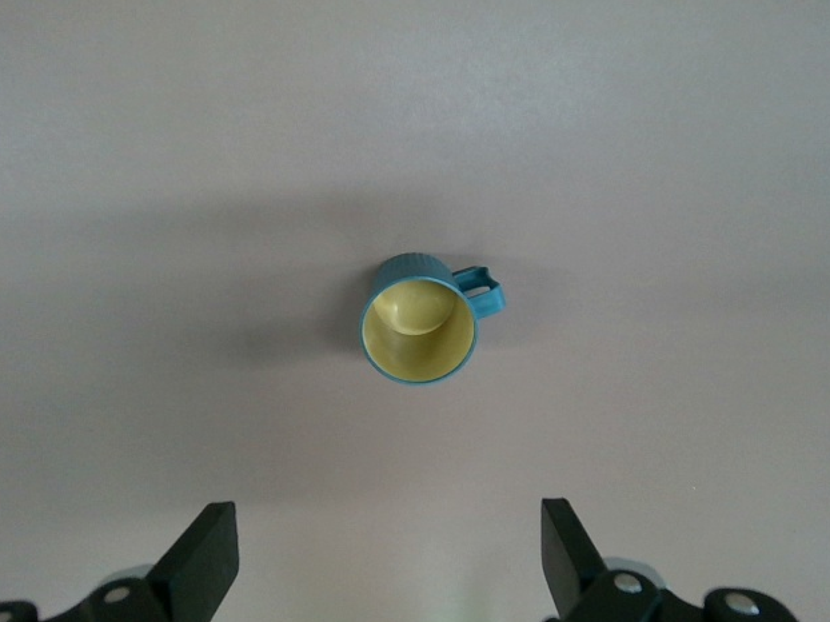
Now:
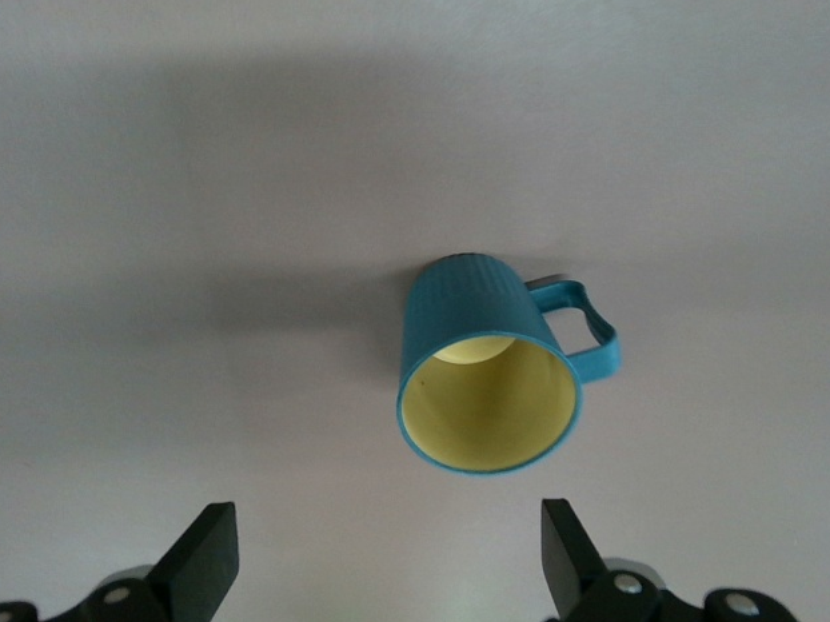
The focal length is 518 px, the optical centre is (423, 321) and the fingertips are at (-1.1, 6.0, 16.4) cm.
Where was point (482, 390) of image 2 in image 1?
[425, 345]
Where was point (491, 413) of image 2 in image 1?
[428, 356]
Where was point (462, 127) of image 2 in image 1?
[399, 171]
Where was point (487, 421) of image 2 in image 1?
[425, 359]
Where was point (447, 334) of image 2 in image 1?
[391, 280]
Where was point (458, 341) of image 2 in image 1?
[398, 287]
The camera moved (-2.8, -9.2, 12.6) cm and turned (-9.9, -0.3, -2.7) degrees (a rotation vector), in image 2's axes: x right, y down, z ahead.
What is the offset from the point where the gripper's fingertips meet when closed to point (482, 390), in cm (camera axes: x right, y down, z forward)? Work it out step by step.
In image 1: (425, 345)
Lens distortion: small
Corrected for the turn = (425, 345) rotated by (9.9, 0.3, 2.7) degrees = (429, 255)
Parallax in y = 255 - 390 = -135 px
Pixels from centre = 255 - 321 = -66 px
Depth = (focal length * move down - pixels from centre * move ahead) / parallax = (518 * (-9.2) - (-66) * 12.6) / (-135) = (-4765.6 - (-831.6)) / (-135) = -3934 / (-135) = 29.1 cm
Right of the camera = (x - centre x) * depth / focal length = (482 - 423) * 29.1 / 518 = 3.3 cm
Down from the camera = (y - centre y) * depth / focal length = (390 - 321) * 29.1 / 518 = 3.9 cm
From the fingertips = (right, down, depth) - fingertips = (3.3, 3.9, 29.1) - (-1.1, 6.0, 16.4) = (4.4, -2.1, 12.7) cm
Is that point where the fingertips would close? no
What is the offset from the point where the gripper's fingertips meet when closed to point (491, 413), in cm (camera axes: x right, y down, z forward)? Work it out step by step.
In image 1: (428, 356)
Lens distortion: small
Corrected for the turn = (428, 356) rotated by (9.9, 0.3, 2.7) degrees = (431, 267)
Parallax in y = 267 - 413 = -146 px
Pixels from centre = 267 - 321 = -54 px
Depth = (focal length * move down - pixels from centre * move ahead) / parallax = (518 * (-9.2) - (-54) * 12.6) / (-146) = (-4765.6 - (-680.4)) / (-146) = -4085.2 / (-146) = 28.0 cm
Right of the camera = (x - centre x) * depth / focal length = (491 - 423) * 28.0 / 518 = 3.7 cm
Down from the camera = (y - centre y) * depth / focal length = (413 - 321) * 28.0 / 518 = 5.0 cm
From the fingertips = (right, down, depth) - fingertips = (3.7, 5.0, 28.0) - (-1.1, 6.0, 16.4) = (4.8, -1.0, 11.6) cm
Is that point where the fingertips would close? no
